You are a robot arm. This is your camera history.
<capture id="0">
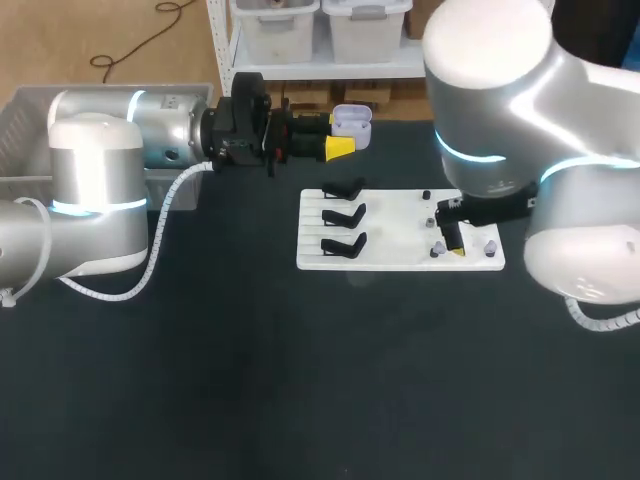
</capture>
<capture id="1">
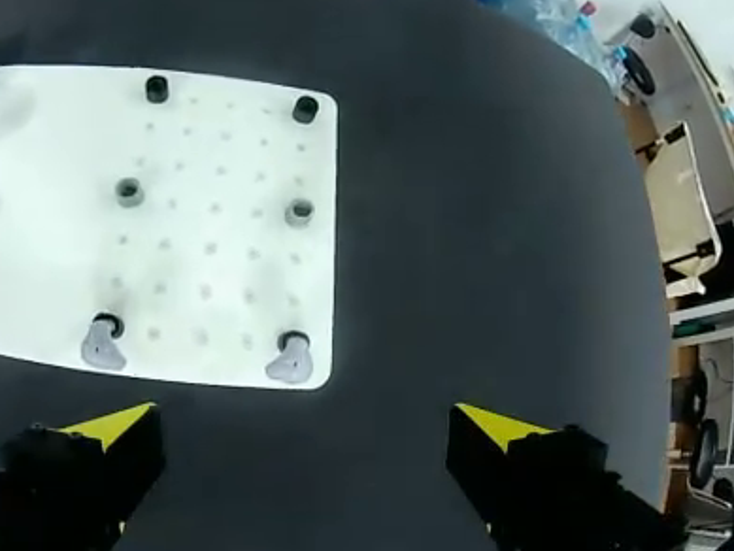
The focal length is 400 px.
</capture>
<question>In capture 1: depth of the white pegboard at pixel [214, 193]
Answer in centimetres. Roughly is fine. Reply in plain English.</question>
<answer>17 cm.</answer>
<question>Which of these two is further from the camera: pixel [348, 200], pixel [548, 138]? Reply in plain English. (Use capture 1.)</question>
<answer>Pixel [548, 138] is further away.</answer>
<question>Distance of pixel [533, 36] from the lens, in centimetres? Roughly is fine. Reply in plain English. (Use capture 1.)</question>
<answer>Roughly 35 cm.</answer>
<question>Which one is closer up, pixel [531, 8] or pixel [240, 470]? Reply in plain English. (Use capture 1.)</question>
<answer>Pixel [240, 470] is nearer the lens.</answer>
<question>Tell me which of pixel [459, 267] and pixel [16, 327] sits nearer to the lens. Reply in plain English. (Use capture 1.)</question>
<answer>Pixel [16, 327] is nearer.</answer>
